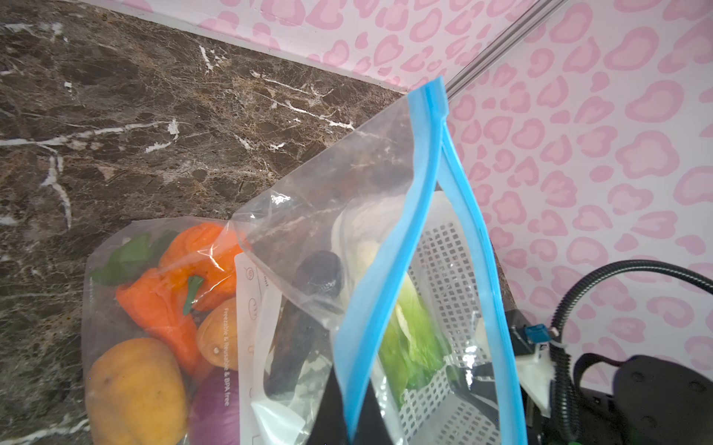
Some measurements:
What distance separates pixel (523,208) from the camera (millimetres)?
676 mm
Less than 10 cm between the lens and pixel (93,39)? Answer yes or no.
No
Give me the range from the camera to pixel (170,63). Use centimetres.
33.8 cm
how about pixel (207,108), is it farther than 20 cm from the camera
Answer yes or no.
Yes
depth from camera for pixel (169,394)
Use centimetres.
18.0 cm
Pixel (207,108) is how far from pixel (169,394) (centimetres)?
32.0 cm
